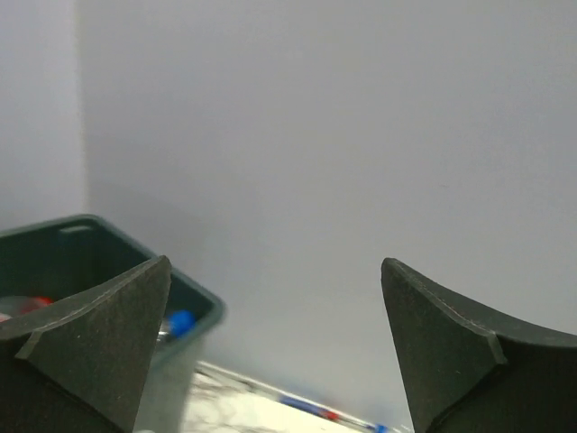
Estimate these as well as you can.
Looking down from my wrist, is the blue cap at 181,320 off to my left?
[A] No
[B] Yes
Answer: B
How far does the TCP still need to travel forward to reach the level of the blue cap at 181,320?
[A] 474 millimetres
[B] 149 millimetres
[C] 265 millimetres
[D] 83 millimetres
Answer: D
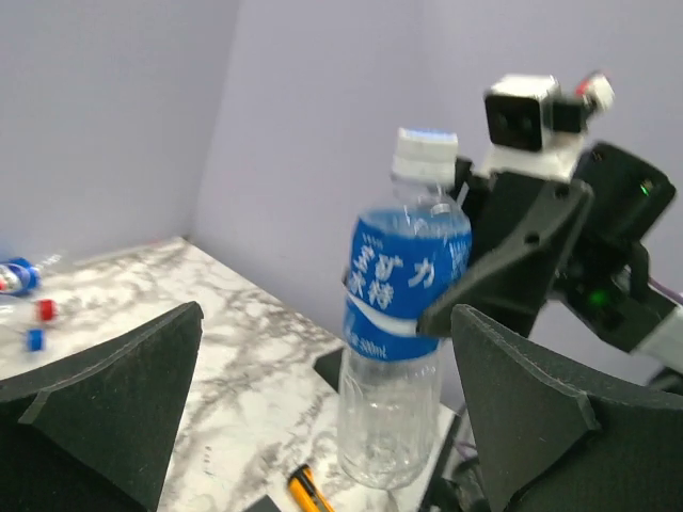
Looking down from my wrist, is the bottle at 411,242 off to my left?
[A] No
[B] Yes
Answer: A
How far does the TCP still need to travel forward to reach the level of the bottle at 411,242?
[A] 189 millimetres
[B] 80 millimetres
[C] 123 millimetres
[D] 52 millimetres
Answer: D
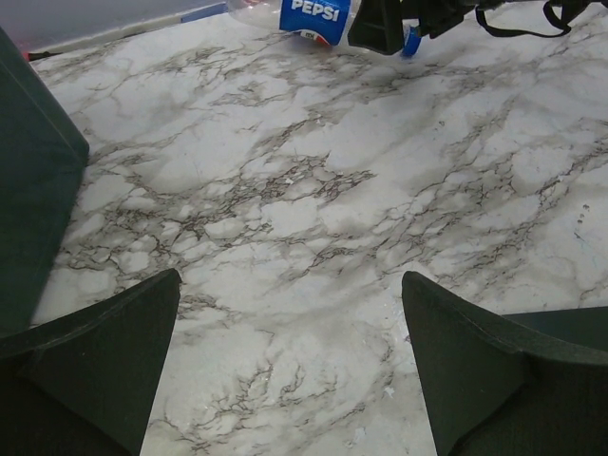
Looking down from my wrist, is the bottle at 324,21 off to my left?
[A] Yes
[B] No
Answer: B
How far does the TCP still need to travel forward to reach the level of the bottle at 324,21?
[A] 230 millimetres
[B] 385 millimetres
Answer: B
